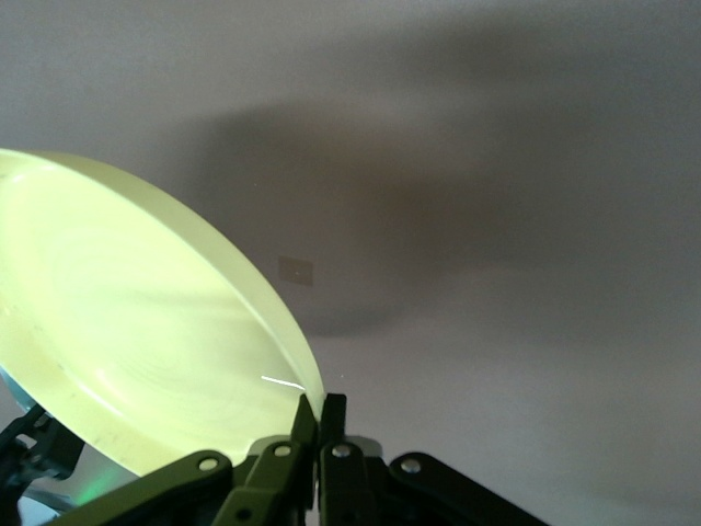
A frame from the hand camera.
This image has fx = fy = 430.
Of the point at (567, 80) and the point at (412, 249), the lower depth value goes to the point at (567, 80).
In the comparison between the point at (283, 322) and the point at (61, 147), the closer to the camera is the point at (283, 322).
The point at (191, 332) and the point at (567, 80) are 8.9 inches apart.
